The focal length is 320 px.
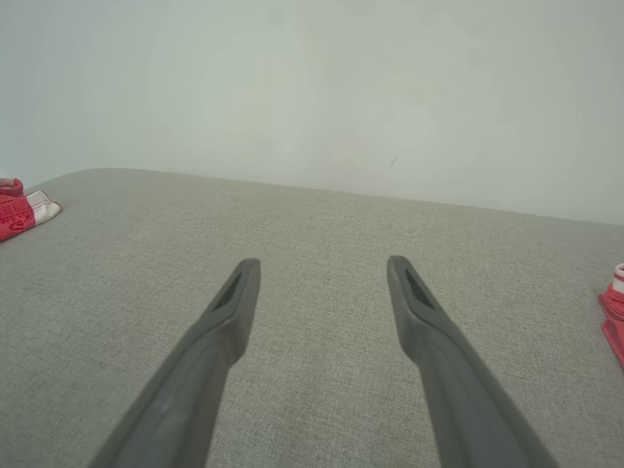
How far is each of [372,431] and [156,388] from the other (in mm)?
148

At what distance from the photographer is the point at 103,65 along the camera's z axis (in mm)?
694

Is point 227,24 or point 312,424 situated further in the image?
point 227,24

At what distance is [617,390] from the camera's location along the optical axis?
16.9 cm

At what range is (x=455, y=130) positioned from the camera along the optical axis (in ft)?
1.64

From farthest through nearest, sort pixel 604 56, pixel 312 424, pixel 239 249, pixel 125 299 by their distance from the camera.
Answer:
1. pixel 604 56
2. pixel 239 249
3. pixel 125 299
4. pixel 312 424

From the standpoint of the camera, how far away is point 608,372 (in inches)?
7.07

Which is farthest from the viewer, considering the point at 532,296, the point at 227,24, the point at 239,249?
the point at 227,24

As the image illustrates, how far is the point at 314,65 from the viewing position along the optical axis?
1.767ft

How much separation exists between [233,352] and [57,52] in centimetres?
92.5

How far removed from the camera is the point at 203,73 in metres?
0.62

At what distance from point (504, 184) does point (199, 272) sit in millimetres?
483

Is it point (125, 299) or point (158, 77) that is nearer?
point (125, 299)

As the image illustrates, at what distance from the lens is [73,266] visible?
321mm

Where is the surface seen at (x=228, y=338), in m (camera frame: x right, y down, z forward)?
(-0.022, 0.028, 0.084)

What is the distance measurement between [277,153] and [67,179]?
36.8 cm

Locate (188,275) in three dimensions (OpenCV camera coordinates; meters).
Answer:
(-0.111, 0.038, 0.294)

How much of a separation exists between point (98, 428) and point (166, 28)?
2.145ft

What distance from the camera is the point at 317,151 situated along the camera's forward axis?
1.985 feet

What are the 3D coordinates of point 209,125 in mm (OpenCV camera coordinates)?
(-202, -215, 667)

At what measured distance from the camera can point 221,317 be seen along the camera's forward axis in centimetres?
8.6

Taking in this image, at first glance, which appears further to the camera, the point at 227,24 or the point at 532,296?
the point at 227,24

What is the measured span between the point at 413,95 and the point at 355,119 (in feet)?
0.33
